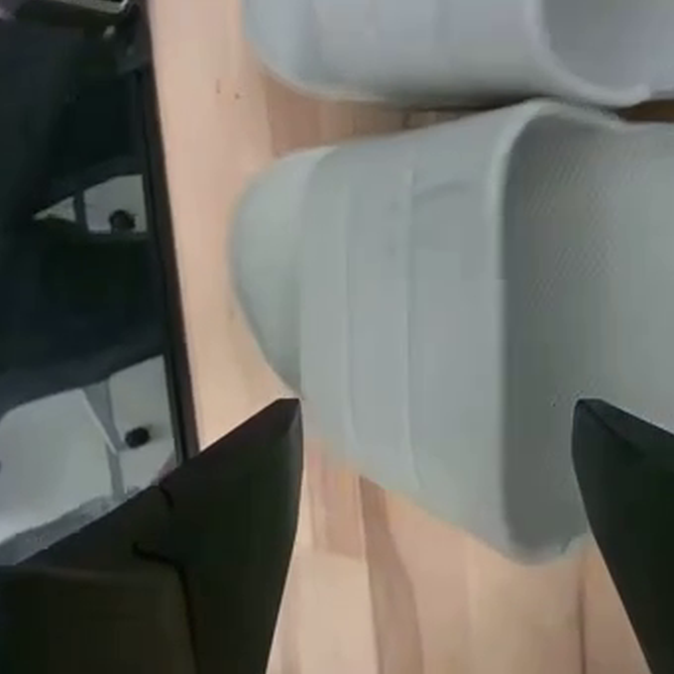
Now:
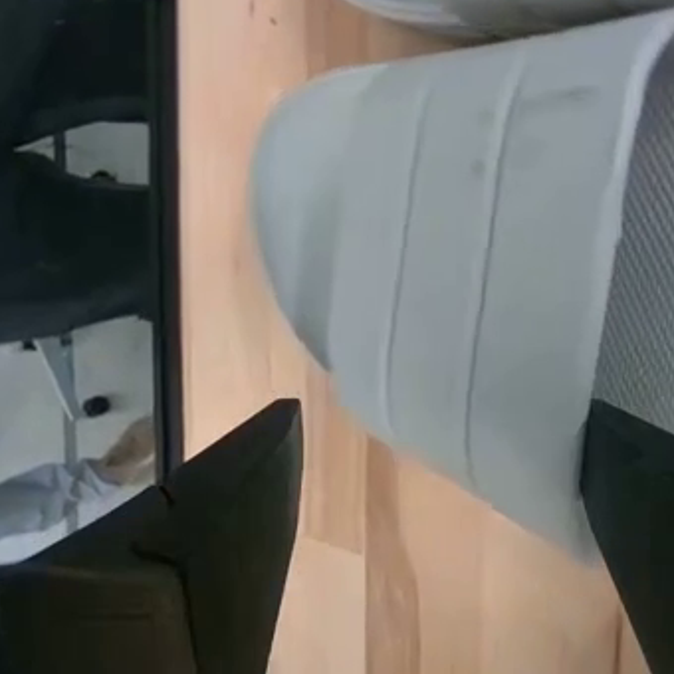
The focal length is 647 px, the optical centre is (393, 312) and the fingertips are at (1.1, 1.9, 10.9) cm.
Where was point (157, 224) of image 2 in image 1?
[159, 278]
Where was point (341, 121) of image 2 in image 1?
[292, 194]
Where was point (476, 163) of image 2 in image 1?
[391, 246]
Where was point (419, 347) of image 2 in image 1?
[367, 386]
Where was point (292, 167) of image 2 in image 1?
[258, 232]
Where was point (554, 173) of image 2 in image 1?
[445, 248]
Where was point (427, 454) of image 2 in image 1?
[386, 476]
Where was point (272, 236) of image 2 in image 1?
[252, 296]
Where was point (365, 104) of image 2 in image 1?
[311, 188]
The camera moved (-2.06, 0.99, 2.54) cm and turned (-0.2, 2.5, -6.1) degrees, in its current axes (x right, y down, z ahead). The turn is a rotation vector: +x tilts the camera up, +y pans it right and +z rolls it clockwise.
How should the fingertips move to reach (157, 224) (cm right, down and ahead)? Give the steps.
Same point in image 1: (159, 278)
Lens distortion: small
Without the rotation = (159, 278) rotated by (0.2, -2.5, 6.1) degrees = (132, 249)
Parallax in x = 132 − 157 = -25 px
Pixels from centre = 132 − 393 = -261 px
Depth = (focal length × move right − pixels from centre × move ahead) ÷ parallax = (647 × (-2.06) − (-261) × 2.54) ÷ (-25) = (-1332.82 − (-662.94)) ÷ (-25) = -669.88 ÷ (-25) = 26.8 cm
Right of the camera = (x − centre x) × depth ÷ focal length = (157 − 393) × 26.8 ÷ 647 = -9.8 cm
Down from the camera = (y − centre y) × depth ÷ focal length = (224 − 312) × 26.8 ÷ 647 = -3.6 cm
Offset = (right, down, depth) − fingertips = (-9.8, -3.6, 26.8) − (1.1, 1.9, 10.9) = (-10.9, -5.5, 15.9) cm
Between the fingers? no
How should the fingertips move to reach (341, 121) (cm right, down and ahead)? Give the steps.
Same point in image 1: (292, 194)
Lens distortion: small
Without the rotation = (292, 194) rotated by (0.2, -2.5, 6.1) degrees = (276, 179)
Parallax in x = 276 − 341 = -65 px
Pixels from centre = 276 − 393 = -117 px
Depth = (focal length × move right − pixels from centre × move ahead) ÷ parallax = (647 × (-2.06) − (-117) × 2.54) ÷ (-65) = (-1332.82 − (-297.18)) ÷ (-65) = -1035.64 ÷ (-65) = 15.9 cm
Right of the camera = (x − centre x) × depth ÷ focal length = (341 − 393) × 15.9 ÷ 647 = -1.3 cm
Down from the camera = (y − centre y) × depth ÷ focal length = (121 − 312) × 15.9 ÷ 647 = -4.7 cm
Offset = (right, down, depth) − fingertips = (-1.3, -4.7, 15.9) − (1.1, 1.9, 10.9) = (-2.4, -6.6, 5.0) cm
Between the fingers? no
